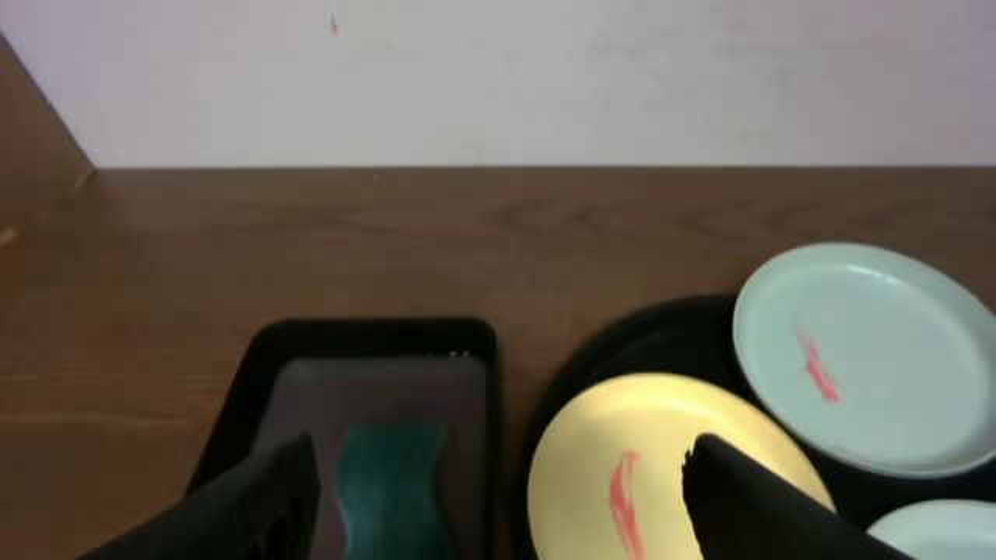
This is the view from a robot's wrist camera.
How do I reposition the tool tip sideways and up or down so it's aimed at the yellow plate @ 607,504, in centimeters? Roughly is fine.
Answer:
right 7 cm / down 20 cm
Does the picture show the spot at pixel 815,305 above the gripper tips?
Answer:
yes
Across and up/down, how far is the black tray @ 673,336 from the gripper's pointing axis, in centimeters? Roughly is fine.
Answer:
right 14 cm / down 15 cm
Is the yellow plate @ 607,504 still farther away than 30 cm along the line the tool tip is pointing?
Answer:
no
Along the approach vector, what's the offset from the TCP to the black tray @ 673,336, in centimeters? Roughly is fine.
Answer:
approx. 29 cm
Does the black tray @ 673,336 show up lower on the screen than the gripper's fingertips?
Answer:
no
